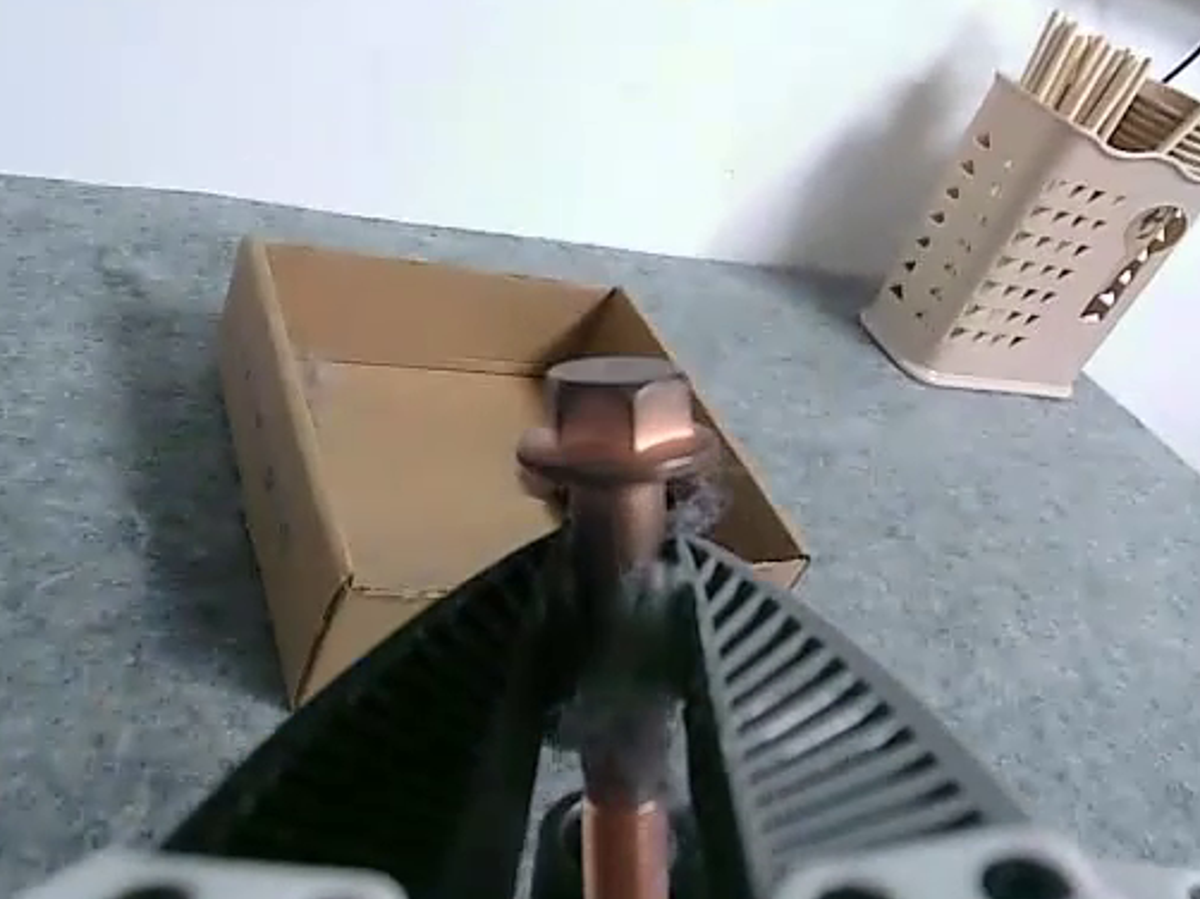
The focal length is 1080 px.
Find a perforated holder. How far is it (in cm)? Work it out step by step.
Position in the image: (1043, 233)
Edges: (962, 387), (1102, 144)
Size in pixels = sqrt((1102 - 962)^2 + (387 - 144)^2) = 280 px
True size ≈ 15.2 cm
Depth = focal length * true size / size in pixels = 1080 * 15.2 / 280 = 58.6 cm
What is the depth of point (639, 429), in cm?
10.7
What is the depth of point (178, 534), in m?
0.315
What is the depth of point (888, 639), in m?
0.408
